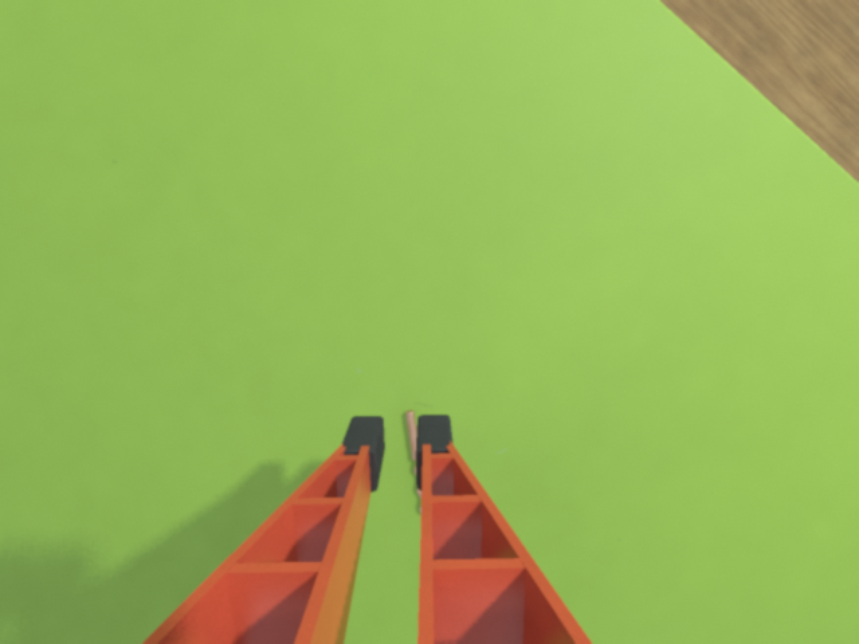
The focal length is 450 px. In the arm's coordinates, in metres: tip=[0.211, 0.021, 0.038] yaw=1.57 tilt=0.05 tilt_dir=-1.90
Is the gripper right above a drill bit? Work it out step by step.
Drill bit: pixel (411, 434)
Going straight down, the gripper lands at: (417, 365)
Offset right in the picture ≈ -0.003 m
Offset up in the picture ≈ -0.034 m
Picture right, in the arm's axes = (cos(yaw), sin(yaw)) = (cos(1.57), sin(1.57)) = (0.001, 1.000)
Picture up, in the arm's axes = (-sin(yaw), cos(yaw)) = (-1.000, 0.001)
Move = offset right * picture right + offset up * picture up = -0.003 * (0.001, 1.000) + (-0.034) * (-1.000, 0.001) = (0.034, -0.003) m
Target = tip + move = (0.211, 0.021) + (0.034, -0.003) = (0.245, 0.018) m
Distance to move = sqrt(0.034^2 + (-0.003)^2) = 0.034 m
Lined up (within 0.02 m)? 0.034 >= 0.02, so no
